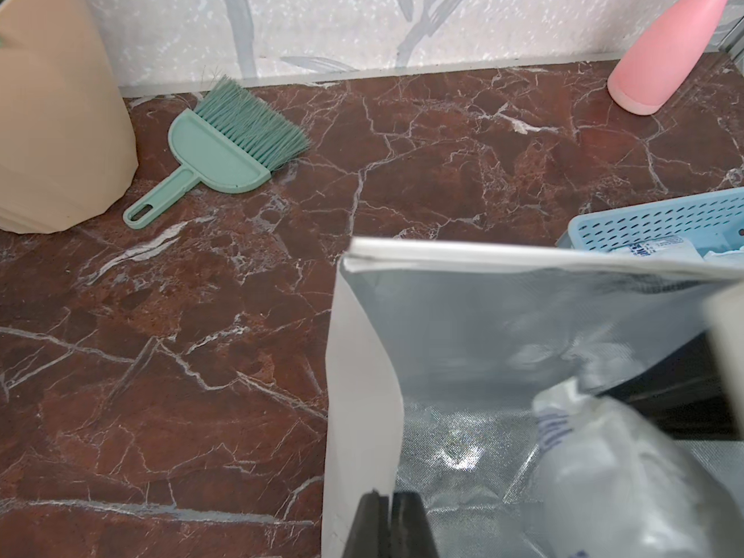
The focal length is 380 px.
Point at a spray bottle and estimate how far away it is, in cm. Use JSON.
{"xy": [652, 69], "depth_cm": 50.0}
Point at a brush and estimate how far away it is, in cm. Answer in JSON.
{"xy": [231, 140], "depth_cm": 41.9}
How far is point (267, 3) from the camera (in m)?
0.428
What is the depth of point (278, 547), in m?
0.295
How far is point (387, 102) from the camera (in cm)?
48.6
